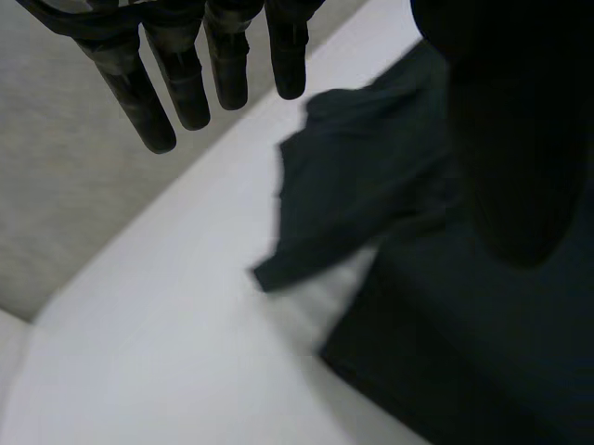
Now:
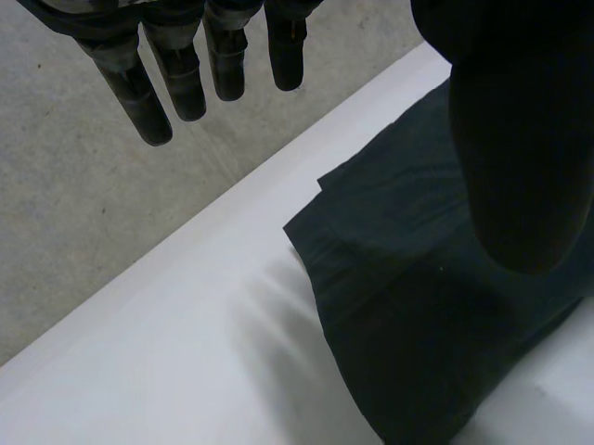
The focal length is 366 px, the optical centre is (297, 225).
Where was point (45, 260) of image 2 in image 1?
[84, 196]
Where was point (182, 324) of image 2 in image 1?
[226, 240]
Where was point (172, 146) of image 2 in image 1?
hidden
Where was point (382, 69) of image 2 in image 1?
out of view
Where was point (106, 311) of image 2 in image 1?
[150, 236]
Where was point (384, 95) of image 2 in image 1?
[380, 23]
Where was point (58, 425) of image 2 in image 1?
[144, 317]
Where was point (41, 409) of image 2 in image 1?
[123, 309]
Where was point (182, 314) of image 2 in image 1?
[224, 233]
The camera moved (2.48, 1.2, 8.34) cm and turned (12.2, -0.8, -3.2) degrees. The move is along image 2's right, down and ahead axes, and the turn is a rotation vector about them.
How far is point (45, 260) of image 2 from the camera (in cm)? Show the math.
Same point in image 1: (84, 196)
Lens distortion: small
Without the rotation = (84, 196) rotated by (-12.2, 0.8, 3.2) degrees = (90, 262)
Parallax in x = 90 − 45 = 45 px
Pixels from centre = 90 − 297 = -207 px
Depth = (focal length × move right − pixels from centre × move ahead) ÷ parallax = (366 × 2.48 − (-207) × 8.34) ÷ 45 = (907.68 − (-1726.38)) ÷ 45 = 2634.06 ÷ 45 = 58.5 cm
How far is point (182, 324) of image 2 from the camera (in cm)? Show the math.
Same point in image 1: (226, 240)
Lens distortion: small
Without the rotation = (226, 240) rotated by (-12.2, 0.8, 3.2) degrees = (226, 316)
Parallax in x = 226 − 182 = 44 px
Pixels from centre = 226 − 297 = -71 px
Depth = (focal length × move right − pixels from centre × move ahead) ÷ parallax = (366 × 2.48 − (-71) × 8.34) ÷ 44 = (907.68 − (-592.14)) ÷ 44 = 1499.82 ÷ 44 = 34.1 cm
